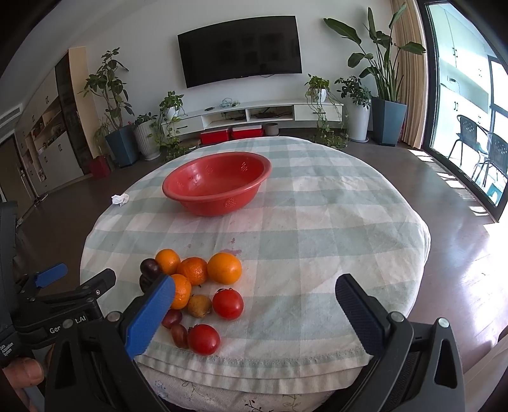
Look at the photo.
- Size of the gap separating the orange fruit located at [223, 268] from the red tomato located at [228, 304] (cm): 1.7
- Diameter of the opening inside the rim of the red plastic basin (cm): 18.2
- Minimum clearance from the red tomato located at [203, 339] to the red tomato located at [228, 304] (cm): 1.7
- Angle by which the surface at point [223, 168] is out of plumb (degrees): 28
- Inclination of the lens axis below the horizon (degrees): 36
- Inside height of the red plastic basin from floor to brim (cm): 6.1
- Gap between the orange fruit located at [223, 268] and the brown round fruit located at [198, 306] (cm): 2.3
